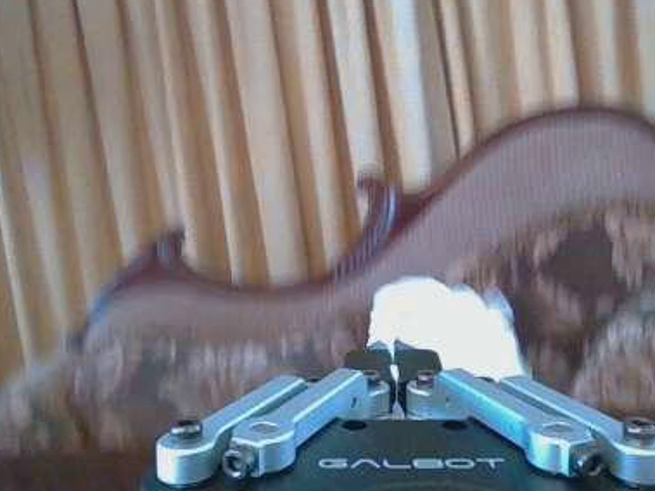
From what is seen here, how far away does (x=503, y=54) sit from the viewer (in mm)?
2198

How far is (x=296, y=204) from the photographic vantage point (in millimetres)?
2338

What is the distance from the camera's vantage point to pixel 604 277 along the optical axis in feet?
4.562

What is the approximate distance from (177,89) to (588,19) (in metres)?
1.397

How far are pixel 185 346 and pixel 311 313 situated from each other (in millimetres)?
322

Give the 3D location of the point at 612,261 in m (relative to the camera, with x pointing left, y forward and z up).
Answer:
(-0.593, 1.386, -0.034)

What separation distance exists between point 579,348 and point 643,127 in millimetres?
603

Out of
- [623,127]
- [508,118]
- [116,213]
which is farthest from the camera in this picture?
[116,213]

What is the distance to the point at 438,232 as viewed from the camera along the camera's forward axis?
1.716 metres

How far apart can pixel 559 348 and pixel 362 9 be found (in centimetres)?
130.4

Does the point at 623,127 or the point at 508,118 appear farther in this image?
the point at 508,118

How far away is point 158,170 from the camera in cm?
242.4

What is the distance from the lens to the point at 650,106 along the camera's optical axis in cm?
210.3

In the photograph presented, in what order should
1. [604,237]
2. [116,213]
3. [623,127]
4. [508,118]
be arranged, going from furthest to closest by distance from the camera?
[116,213] > [508,118] > [623,127] > [604,237]

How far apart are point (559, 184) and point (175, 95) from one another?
1368mm

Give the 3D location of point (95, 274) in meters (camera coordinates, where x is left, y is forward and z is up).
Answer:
(0.851, 2.543, -0.102)

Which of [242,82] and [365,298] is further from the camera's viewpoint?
[242,82]

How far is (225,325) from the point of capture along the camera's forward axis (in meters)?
1.779

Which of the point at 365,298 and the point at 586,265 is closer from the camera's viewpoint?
the point at 586,265

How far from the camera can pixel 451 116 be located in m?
2.220

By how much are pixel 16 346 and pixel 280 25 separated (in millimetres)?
1554

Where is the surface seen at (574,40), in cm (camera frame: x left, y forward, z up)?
(-80.1, 212.2, 66.4)

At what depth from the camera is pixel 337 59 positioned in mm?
2223
